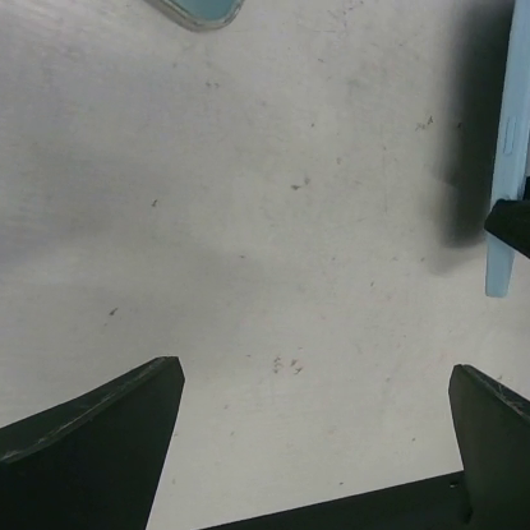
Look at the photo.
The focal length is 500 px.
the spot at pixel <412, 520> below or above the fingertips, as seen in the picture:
below
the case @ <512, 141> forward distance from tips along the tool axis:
13.5 cm
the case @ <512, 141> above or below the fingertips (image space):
above
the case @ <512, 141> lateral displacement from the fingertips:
right 9.0 cm
